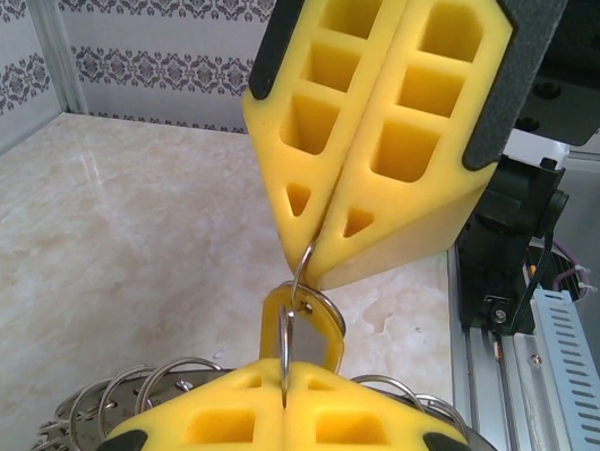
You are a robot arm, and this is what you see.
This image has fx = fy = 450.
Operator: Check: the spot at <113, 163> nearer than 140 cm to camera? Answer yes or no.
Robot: Yes
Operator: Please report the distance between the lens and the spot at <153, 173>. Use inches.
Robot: 26.5 in, roughly.
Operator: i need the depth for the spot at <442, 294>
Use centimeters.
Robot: Its depth is about 49.2 cm.
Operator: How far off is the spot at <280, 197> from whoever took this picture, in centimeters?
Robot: Around 9.0 cm.
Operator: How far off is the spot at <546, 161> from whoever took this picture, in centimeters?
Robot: Roughly 40.8 cm.
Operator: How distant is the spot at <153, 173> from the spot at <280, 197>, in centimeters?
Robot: Estimated: 62.7 cm.
